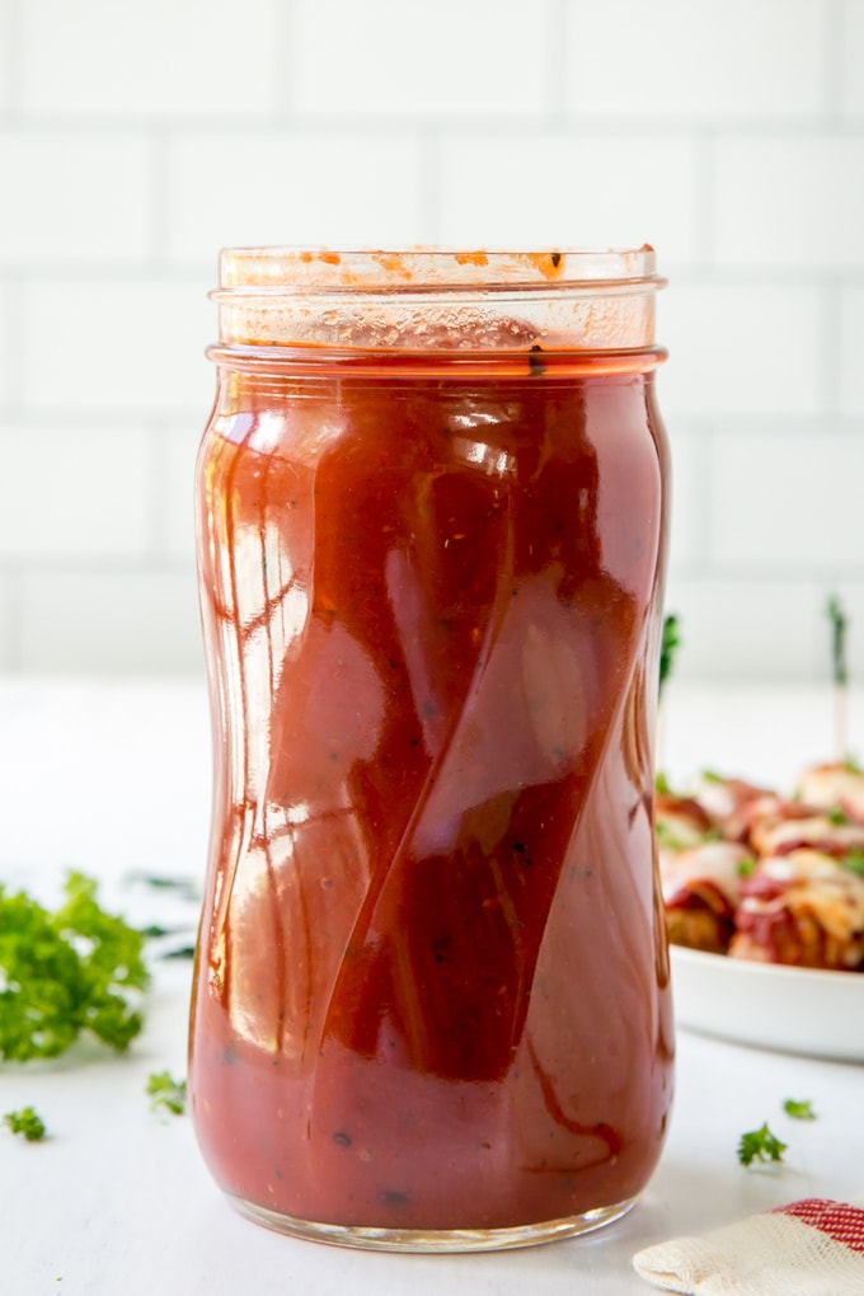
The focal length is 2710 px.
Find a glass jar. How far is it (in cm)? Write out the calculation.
Location: (430, 746)
Edge pixels: (430, 1243), (438, 256)
Apparent size = sqrt((438 - 430)^2 + (1243 - 256)^2) = 987 px
Physical size: about 16.9 cm
Distance = focal length * physical size / apparent size = 2710 * 16.9 / 987 = 46.4 cm
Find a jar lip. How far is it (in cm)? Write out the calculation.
Location: (433, 271)
Edge pixels: (219, 275), (654, 267)
Apparent size = sqrt((654 - 219)^2 + (275 - 267)^2) = 435 px
Physical size: about 7.5 cm
Distance = focal length * physical size / apparent size = 2710 * 7.5 / 435 = 46.7 cm
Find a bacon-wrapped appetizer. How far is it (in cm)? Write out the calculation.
Location: (703, 893)
Edge pixels: (694, 949), (710, 840)
Apparent size = sqrt((710 - 694)^2 + (949 - 840)^2) = 110 px
Physical size: about 2.5 cm
Distance = focal length * physical size / apparent size = 2710 * 2.5 / 110 = 61.6 cm
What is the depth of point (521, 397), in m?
0.456
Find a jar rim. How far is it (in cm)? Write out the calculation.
Location: (440, 300)
Edge pixels: (214, 296), (653, 300)
Apparent size = sqrt((653 - 214)^2 + (300 - 296)^2) = 439 px
Physical size: about 7.5 cm
Distance = focal length * physical size / apparent size = 2710 * 7.5 / 439 = 46.3 cm
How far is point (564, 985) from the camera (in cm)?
47.1
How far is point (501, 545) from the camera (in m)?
0.455
